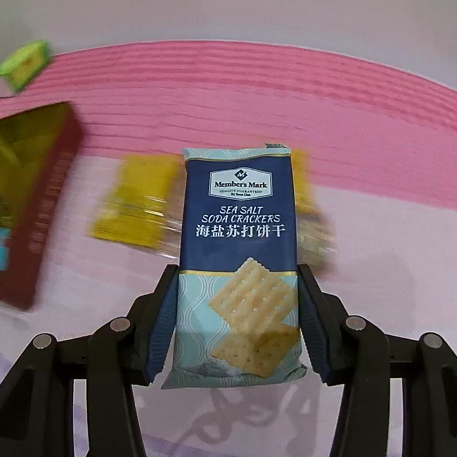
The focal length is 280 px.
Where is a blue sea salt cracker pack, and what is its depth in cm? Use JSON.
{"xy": [236, 311], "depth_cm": 10.2}
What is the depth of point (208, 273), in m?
0.110
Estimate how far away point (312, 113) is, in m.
0.305
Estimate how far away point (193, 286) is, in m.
0.108
